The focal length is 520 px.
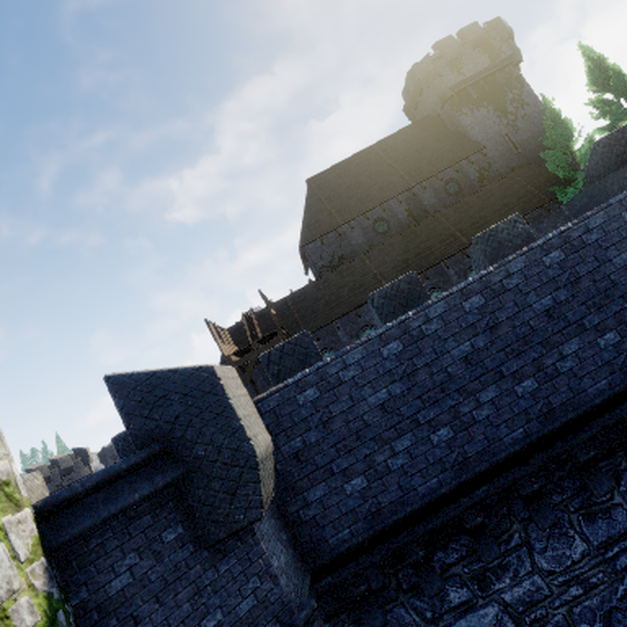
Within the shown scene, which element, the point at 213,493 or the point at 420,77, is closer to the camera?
the point at 213,493

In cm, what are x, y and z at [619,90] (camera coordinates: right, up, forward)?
(1918, 1407, 3188)

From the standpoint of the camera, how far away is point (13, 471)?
5.04 metres

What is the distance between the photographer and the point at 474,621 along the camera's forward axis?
27.3 feet

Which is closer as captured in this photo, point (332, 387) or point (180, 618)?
point (180, 618)

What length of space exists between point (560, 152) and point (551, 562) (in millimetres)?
28411

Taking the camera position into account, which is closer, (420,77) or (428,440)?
(428,440)

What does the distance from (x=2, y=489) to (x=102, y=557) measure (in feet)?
4.25

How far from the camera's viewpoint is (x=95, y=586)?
5.24 metres

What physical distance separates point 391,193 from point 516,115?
11.4 meters

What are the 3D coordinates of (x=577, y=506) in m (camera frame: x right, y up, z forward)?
(4.11, -2.97, 8.44)

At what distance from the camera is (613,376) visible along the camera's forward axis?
8165 mm

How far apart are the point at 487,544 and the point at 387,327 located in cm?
360

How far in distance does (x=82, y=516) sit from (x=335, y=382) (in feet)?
13.5

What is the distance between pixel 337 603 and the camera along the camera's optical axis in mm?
8419

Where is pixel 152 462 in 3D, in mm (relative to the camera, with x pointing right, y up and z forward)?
(-1812, -1652, 6025)

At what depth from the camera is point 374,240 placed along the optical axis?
37.4 m

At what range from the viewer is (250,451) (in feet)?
20.0

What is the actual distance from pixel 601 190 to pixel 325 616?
10771 millimetres

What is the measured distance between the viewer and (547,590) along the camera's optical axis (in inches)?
328

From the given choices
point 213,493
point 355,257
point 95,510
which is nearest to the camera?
point 95,510

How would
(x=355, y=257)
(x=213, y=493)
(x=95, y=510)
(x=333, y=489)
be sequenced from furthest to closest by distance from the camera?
1. (x=355, y=257)
2. (x=333, y=489)
3. (x=213, y=493)
4. (x=95, y=510)

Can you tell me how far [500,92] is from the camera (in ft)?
126
